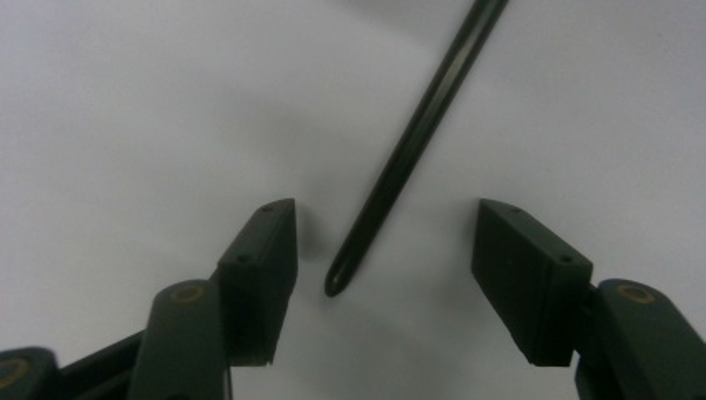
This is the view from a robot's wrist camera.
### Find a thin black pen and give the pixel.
<417, 142>

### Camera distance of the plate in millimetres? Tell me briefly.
There isn't a plate in this view.

